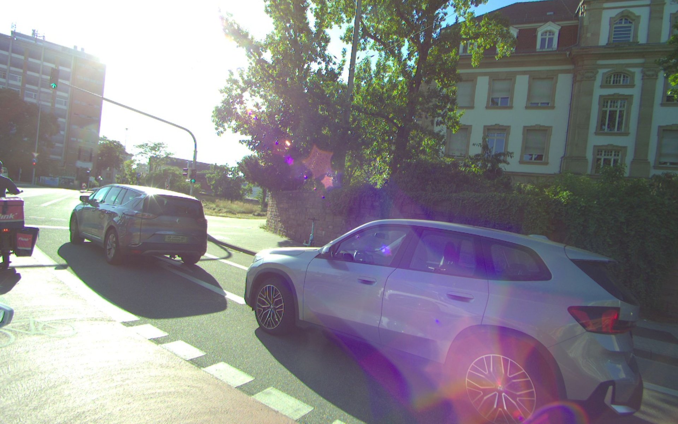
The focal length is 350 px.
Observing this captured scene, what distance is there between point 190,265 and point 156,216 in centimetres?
173

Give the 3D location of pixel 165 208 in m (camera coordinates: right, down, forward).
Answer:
(-3.58, -0.25, 7.10)

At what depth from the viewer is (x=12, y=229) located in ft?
18.1

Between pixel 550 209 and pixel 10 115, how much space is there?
347 feet

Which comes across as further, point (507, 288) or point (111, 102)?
point (111, 102)

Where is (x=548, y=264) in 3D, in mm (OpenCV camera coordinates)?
(1718, 342, 2882)

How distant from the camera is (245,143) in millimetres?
19277

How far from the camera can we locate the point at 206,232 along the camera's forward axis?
7.96 metres

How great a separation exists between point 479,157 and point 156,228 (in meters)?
10.4

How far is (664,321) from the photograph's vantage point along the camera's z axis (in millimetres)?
7683

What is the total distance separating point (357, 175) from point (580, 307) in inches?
1873

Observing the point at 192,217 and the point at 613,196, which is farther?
the point at 613,196

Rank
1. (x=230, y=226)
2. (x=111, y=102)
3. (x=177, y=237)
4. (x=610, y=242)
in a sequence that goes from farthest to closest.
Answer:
(x=230, y=226)
(x=111, y=102)
(x=610, y=242)
(x=177, y=237)

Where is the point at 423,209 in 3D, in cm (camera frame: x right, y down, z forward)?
(267, -37, 1113)

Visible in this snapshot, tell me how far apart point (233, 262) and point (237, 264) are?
21 centimetres

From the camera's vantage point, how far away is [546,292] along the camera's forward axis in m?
2.79

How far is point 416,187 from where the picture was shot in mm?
11568

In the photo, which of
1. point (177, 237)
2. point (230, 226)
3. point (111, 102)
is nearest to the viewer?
point (177, 237)

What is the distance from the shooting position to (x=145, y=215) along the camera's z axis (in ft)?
22.8

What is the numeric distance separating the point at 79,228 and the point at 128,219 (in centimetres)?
289

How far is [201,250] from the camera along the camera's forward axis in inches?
304

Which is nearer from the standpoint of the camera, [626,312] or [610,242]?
[626,312]

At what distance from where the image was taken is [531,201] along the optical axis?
29.7 ft
